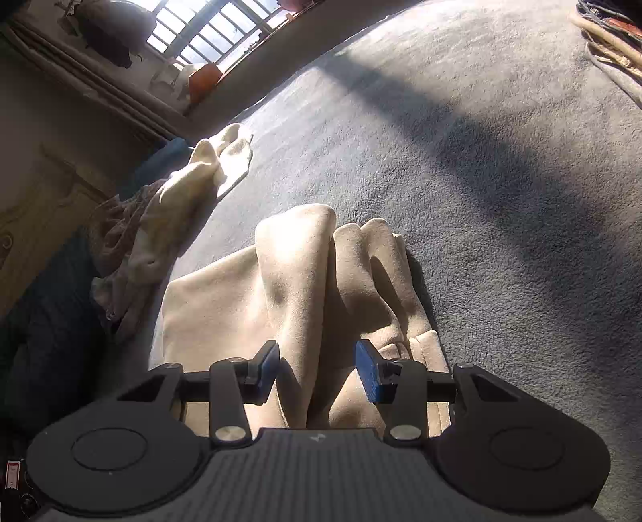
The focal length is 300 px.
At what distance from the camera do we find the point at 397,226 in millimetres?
232

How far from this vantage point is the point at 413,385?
0.08 metres

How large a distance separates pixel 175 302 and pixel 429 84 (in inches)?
14.87

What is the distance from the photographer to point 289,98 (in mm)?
639

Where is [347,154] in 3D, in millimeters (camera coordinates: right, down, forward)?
(34, -144, 334)

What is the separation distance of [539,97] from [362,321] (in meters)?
0.26

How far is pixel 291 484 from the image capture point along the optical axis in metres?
0.04

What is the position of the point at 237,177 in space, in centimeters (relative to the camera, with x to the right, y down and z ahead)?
(-15.3, -18.7, 53.2)

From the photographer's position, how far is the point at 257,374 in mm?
101

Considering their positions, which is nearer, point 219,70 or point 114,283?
point 114,283

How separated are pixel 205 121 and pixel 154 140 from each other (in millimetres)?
344

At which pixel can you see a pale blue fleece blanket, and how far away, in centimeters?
(501, 169), 18.7 centimeters

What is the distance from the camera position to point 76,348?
664 millimetres

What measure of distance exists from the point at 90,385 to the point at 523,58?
1190 mm

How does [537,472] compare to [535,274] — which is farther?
[535,274]

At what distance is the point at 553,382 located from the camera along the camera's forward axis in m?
0.11

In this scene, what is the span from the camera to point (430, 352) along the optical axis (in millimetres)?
152

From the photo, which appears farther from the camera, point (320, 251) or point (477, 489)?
point (320, 251)
